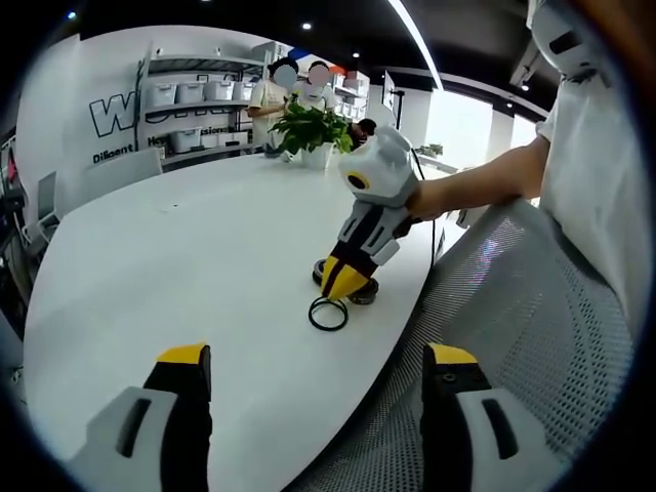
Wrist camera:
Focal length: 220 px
Prompt: Is the camera closer to pixel (195, 218) than to pixel (349, 163)? (yes/no)
Response: no

Prompt: What's the extra depth of pixel (273, 277) beyond pixel (444, 356)? Reply in plain English.
Response: Measured from the camera, pixel (273, 277) sits behind pixel (444, 356) by 8.1 inches.

Prompt: Depth estimate for pixel (491, 180), please. Reply in plain English.
Response: The distance from the camera to pixel (491, 180) comes out to 9.0 inches.

